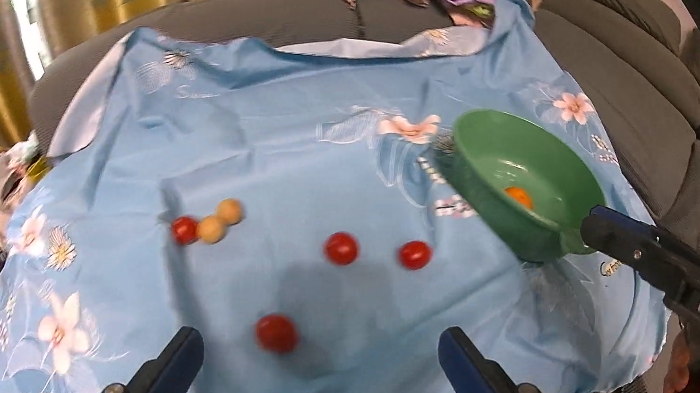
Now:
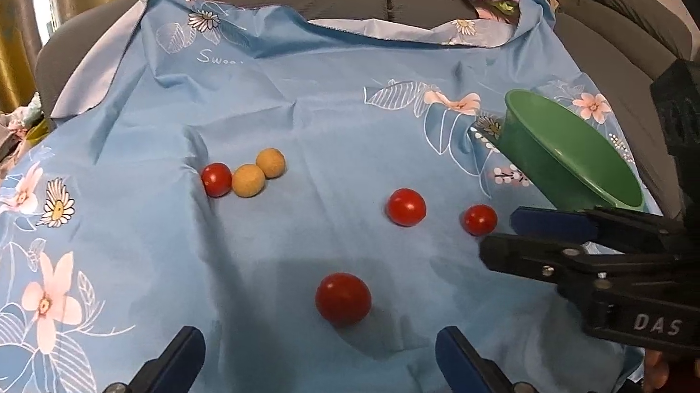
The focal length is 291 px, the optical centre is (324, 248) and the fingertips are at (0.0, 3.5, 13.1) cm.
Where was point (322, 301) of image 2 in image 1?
[257, 337]
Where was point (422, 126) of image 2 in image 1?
[374, 157]
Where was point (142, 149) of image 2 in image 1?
[126, 200]
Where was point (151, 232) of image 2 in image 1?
[135, 277]
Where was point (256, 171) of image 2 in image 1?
[217, 221]
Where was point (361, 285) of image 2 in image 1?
[291, 322]
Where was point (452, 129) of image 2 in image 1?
[402, 160]
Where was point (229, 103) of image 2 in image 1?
[198, 151]
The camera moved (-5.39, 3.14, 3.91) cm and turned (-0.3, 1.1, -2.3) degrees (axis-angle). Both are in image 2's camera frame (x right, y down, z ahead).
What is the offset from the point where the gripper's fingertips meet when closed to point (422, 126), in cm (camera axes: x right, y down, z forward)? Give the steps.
In image 1: (374, 157)
Lens distortion: too large to triangulate
Depth by eye ~ 30.0 cm
Right of the camera ~ 11.2 cm
Down from the camera ~ -14.1 cm
Offset = (right, down, depth) - fingertips = (11.2, -14.1, 30.0) - (0.0, 3.5, 13.1) = (11.2, -17.6, 16.9) cm
Would closing now pinch that exact spot? no
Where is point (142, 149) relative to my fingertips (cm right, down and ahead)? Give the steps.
In image 1: (126, 200)
Lens distortion: too large to triangulate
Depth by eye ~ 23.0 cm
Right of the camera ~ -17.7 cm
Down from the camera ~ -9.7 cm
Offset = (right, down, depth) - fingertips = (-17.7, -9.7, 23.0) - (0.0, 3.5, 13.1) = (-17.7, -13.2, 9.9) cm
Would closing now pinch that exact spot? no
